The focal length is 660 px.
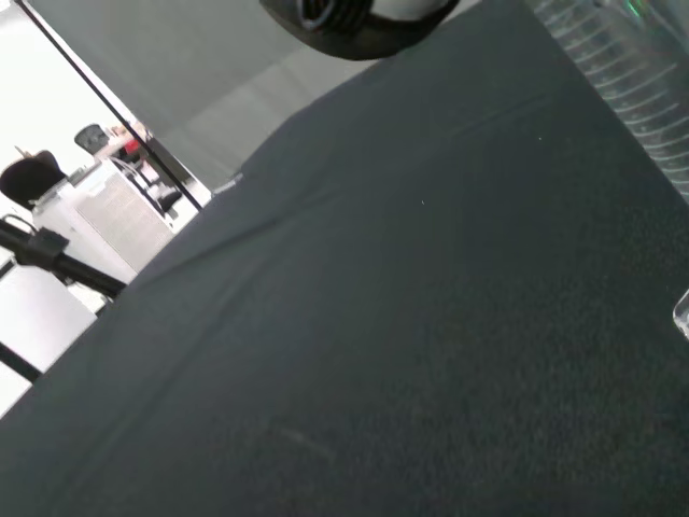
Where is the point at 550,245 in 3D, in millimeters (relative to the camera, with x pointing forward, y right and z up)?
(242, 74, 5)

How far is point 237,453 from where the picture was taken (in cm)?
26.2

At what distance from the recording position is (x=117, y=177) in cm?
257.6

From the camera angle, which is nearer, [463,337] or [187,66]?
[463,337]

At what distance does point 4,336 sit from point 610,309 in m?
2.14

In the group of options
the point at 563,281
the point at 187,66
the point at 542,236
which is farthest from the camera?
the point at 187,66

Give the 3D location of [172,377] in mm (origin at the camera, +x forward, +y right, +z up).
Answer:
(375, -99, -67)

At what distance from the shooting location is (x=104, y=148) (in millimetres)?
6153

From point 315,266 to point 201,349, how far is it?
82mm

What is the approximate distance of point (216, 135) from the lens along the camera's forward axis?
6.575 ft

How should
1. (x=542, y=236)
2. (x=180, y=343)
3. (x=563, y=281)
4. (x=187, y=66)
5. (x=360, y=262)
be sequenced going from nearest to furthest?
(x=563, y=281), (x=542, y=236), (x=360, y=262), (x=180, y=343), (x=187, y=66)

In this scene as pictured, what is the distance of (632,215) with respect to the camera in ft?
0.74

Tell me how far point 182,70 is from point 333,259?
1686mm

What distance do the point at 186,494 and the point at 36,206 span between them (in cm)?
253.8

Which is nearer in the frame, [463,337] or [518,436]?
[518,436]

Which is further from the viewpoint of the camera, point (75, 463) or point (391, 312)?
point (75, 463)

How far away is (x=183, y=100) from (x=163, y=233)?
0.82 meters

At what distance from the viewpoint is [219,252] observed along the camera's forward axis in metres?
0.54

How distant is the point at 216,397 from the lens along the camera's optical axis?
317 millimetres

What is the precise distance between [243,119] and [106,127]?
17.512 ft

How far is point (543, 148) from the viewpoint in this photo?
0.31 meters

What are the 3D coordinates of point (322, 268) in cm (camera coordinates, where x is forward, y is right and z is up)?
(36.5, -1.4, -0.5)

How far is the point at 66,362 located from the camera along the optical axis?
56.1 cm
